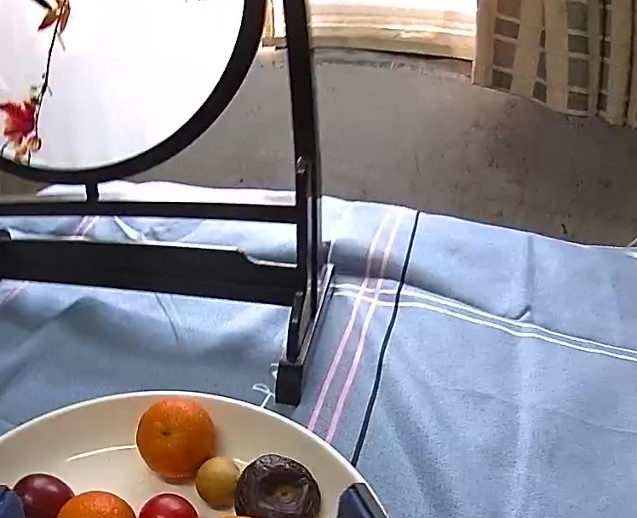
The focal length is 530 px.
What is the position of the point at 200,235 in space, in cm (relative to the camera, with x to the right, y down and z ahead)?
(-11.9, -2.5, 52.6)

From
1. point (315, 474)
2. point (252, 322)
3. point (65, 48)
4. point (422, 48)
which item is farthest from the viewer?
point (422, 48)

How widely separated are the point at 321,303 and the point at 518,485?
0.20m

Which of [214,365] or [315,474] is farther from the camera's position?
[214,365]

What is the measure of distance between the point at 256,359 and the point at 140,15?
26.0 centimetres

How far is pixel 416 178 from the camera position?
1.04 metres

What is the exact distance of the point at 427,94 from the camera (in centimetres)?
96.2

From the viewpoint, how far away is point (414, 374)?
367mm

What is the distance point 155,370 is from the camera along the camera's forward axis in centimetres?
36.6

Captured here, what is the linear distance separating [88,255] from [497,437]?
13.59 inches

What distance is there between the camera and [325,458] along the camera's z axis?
0.841 ft

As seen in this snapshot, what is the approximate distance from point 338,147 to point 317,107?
28.88 inches

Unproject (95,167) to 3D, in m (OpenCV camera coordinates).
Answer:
(-0.163, -0.074, 0.369)

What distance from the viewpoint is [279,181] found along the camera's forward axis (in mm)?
1108

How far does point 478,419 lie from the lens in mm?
328

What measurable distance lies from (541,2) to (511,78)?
0.14 meters

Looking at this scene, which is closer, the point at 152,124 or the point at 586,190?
the point at 152,124

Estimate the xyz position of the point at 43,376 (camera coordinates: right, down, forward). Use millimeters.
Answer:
(-205, 85, 347)

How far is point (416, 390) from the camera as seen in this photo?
35.1 centimetres

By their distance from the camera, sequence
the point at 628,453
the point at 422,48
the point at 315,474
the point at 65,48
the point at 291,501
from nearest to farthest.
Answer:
the point at 291,501
the point at 315,474
the point at 628,453
the point at 65,48
the point at 422,48

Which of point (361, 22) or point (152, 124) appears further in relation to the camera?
point (361, 22)

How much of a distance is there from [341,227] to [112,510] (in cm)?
37.8

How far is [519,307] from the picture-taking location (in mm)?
442
